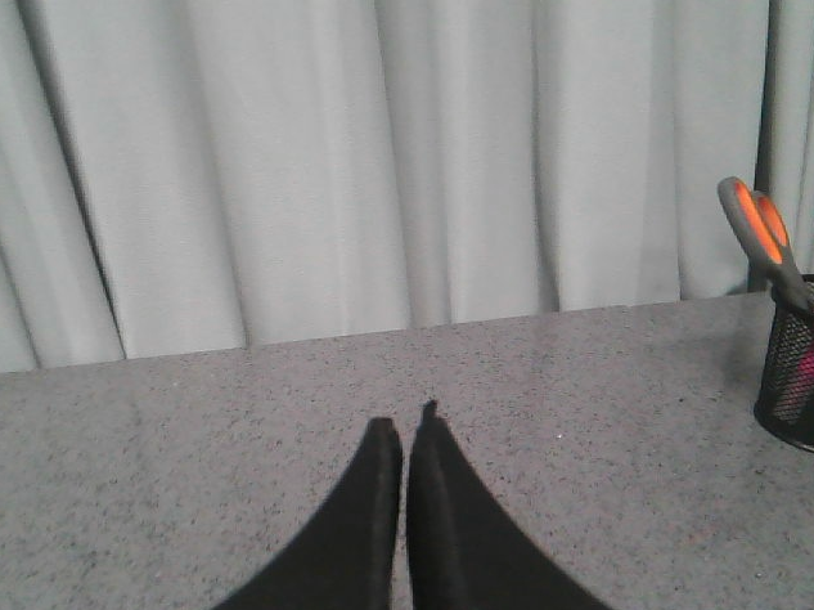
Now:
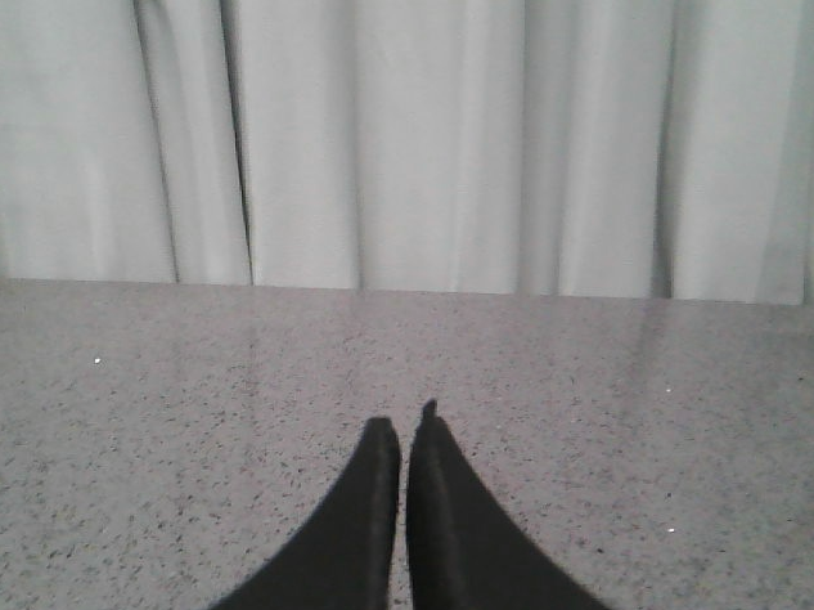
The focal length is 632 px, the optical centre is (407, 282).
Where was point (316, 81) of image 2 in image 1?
[164, 138]
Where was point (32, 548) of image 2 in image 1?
out of view
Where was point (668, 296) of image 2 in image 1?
[556, 309]
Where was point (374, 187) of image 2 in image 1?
[248, 236]
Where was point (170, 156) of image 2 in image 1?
[7, 233]
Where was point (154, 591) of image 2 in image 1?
out of view
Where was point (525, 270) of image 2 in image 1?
[416, 301]
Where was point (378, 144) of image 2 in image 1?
[245, 192]
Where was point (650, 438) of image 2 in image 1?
[545, 500]
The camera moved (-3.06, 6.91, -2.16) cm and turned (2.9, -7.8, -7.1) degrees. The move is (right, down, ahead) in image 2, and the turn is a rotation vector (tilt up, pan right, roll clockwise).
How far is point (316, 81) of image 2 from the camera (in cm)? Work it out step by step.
Match in image 1: (164, 138)
Lens distortion: small
With the camera's turn undone = (164, 138) rotated by (-2.9, 7.8, 7.1) degrees = (277, 154)
Disparity in y = 154 - 81 = 73 px
Pixels from centre = 154 - 282 = -128 px
Depth = (focal length * move down - pixels from centre * move ahead) / disparity = (632 * 6.91 - (-128) * (-2.16)) / 73 = (4367.12 - 276.48) / 73 = 4090.64 / 73 = 56.0 cm
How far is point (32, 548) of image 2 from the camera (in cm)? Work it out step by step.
Match in image 1: out of view, so can't triangulate
Depth ~ 28.5 cm
